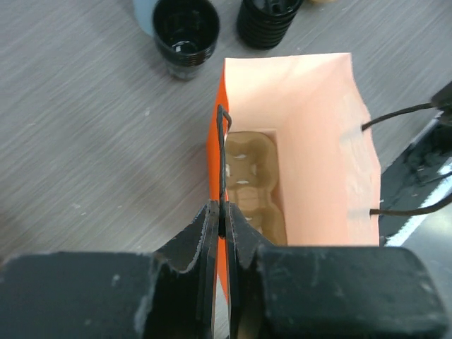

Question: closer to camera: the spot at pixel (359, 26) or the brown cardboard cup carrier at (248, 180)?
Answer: The brown cardboard cup carrier at (248, 180).

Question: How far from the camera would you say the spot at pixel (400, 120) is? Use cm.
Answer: 55.7 centimetres.

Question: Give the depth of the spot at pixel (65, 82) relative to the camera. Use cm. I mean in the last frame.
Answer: 44.6 centimetres.

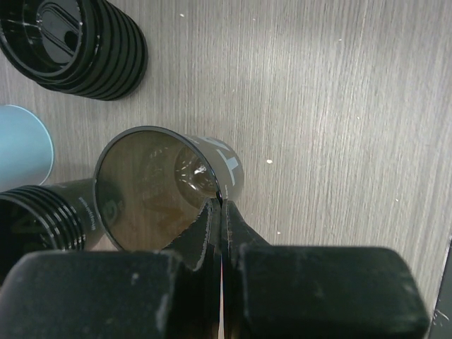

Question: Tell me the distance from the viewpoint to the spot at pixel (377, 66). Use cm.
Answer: 26.0 centimetres.

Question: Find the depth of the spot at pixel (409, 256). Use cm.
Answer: 28.9 centimetres.

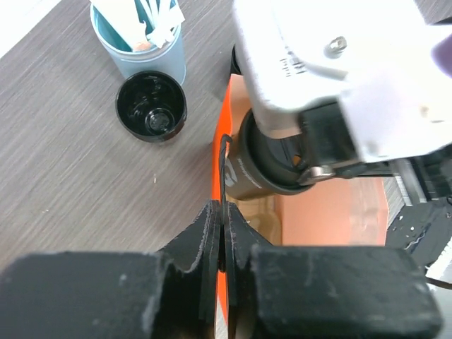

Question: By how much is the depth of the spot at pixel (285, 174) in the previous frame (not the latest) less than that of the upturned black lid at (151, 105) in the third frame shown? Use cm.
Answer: 13.3 centimetres.

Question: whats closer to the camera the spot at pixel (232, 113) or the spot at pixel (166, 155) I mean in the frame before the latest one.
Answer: The spot at pixel (166, 155).

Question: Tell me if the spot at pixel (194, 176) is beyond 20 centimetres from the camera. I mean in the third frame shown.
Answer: Yes.

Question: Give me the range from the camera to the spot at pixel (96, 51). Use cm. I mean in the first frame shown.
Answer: 45.7 centimetres.

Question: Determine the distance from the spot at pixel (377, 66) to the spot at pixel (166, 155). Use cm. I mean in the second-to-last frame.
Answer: 21.4 centimetres.

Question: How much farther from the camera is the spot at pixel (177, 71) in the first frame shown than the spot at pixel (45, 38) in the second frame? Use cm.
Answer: 19.4 centimetres.

